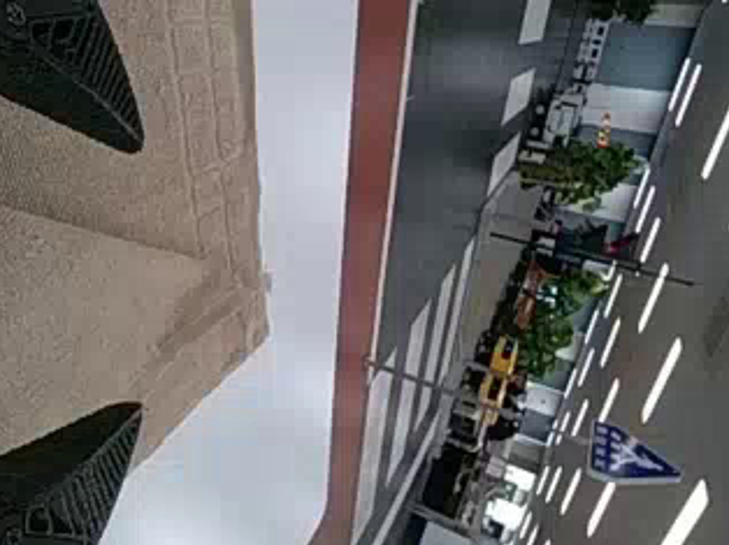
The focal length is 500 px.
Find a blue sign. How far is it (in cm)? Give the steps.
Position in the image: (625, 462)
Edge pixels: (591, 450), (664, 460)
Size in pixels = √((664 − 591)² + (460 − 450)²) = 74 px
Physical size ≈ 42.5 cm
Depth = focal length × physical size ÷ size in pixels = 500 × 42.5 ÷ 74 = 287.2 cm
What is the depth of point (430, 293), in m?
5.15
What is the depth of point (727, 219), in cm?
576.6
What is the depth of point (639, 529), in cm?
535.4
